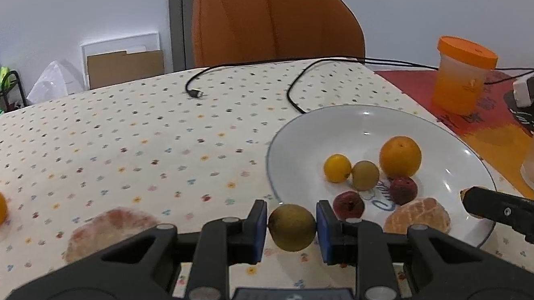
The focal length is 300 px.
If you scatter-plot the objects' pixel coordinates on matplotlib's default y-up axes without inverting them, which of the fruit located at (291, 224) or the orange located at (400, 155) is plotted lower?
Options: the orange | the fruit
the orange
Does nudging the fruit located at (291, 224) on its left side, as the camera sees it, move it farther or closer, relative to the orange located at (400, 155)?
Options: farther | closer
closer
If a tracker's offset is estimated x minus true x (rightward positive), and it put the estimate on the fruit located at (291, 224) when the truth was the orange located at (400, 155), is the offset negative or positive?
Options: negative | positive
negative
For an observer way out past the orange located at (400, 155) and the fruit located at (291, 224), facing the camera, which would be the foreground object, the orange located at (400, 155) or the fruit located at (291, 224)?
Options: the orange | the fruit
the orange
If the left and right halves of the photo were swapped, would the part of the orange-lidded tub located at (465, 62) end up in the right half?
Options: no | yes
no
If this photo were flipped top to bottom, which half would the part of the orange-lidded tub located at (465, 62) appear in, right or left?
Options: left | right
right
